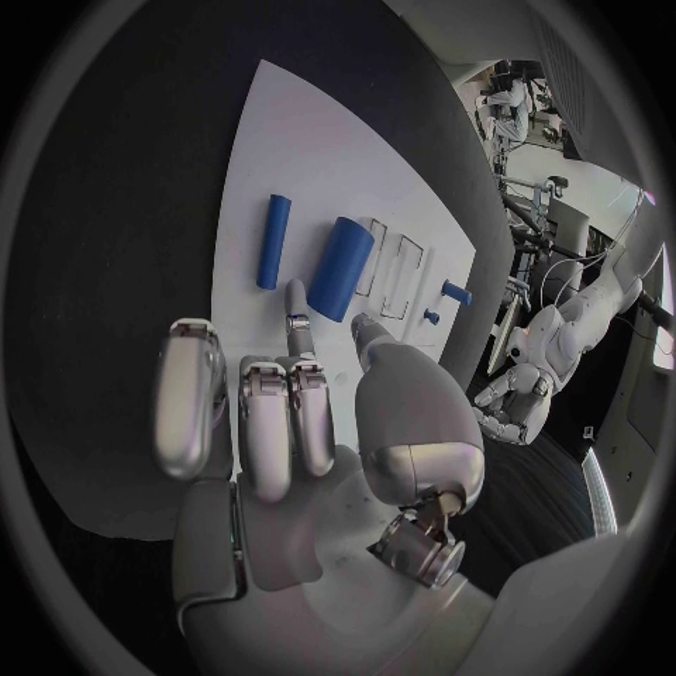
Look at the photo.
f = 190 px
Query: Looking at this photo, would you say point 269,159 is nearer to the camera than point 406,231?
Result: Yes.
Query: How far off is point 200,240 from whoever took this picture? Round it.
Result: 10 cm.
Query: Compared with point 410,254, is point 352,151 farther from the camera?
Result: No.
